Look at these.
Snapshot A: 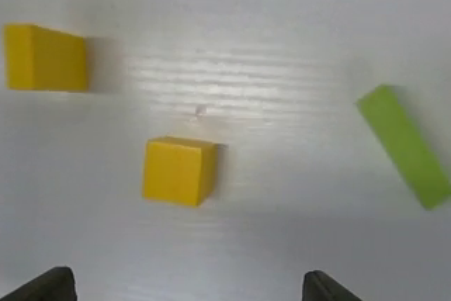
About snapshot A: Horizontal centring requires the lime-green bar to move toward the left.
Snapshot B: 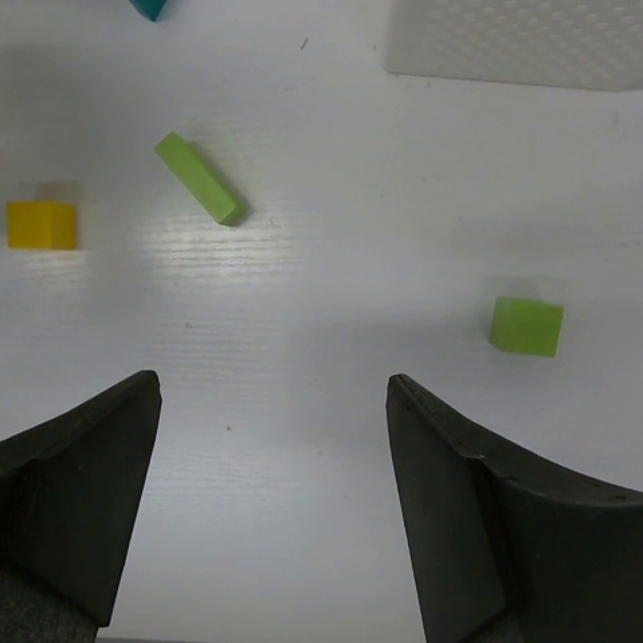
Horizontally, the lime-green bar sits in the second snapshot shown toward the left.
